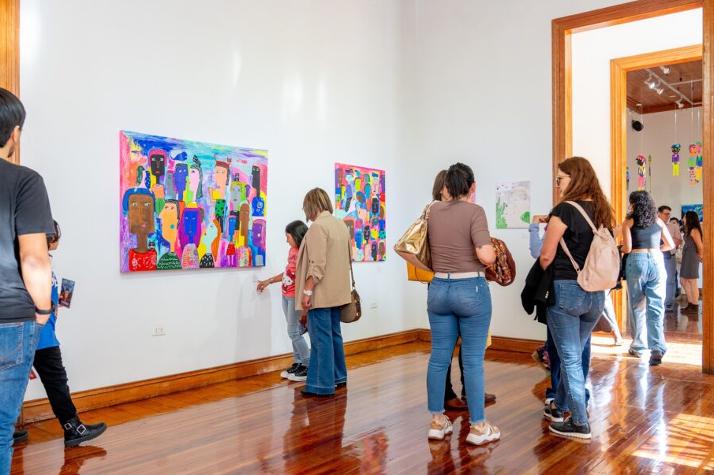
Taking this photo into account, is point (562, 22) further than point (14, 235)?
Yes

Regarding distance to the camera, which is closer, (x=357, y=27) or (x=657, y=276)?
(x=657, y=276)

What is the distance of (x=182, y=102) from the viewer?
5.28 m

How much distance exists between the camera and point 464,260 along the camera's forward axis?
341 cm

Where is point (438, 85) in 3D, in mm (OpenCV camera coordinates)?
(1015, -1896, 7646)

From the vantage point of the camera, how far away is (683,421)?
3.97m

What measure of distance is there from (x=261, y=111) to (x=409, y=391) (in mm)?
2931

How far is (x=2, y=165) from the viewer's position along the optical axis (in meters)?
2.33

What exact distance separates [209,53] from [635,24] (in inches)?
215

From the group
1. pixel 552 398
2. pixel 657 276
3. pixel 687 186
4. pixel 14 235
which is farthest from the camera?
pixel 687 186

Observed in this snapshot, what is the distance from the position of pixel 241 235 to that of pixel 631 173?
1078 centimetres

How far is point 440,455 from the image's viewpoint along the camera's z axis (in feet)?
11.2

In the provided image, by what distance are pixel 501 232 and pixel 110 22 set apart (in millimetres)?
4494

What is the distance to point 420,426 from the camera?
3971mm

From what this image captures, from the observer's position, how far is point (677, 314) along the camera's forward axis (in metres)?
10.1

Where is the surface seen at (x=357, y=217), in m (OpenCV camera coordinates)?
(0.01, -0.23, 6.96)

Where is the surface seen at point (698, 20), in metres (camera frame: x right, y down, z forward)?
(4.13, -2.63, 7.23)

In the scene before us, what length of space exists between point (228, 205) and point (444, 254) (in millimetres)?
2658

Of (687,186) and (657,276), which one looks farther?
(687,186)

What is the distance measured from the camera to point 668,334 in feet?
25.5

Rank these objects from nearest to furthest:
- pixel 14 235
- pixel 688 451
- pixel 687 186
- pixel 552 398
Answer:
pixel 14 235 < pixel 688 451 < pixel 552 398 < pixel 687 186

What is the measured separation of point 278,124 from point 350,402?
9.31 ft

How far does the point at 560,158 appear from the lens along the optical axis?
6545 millimetres
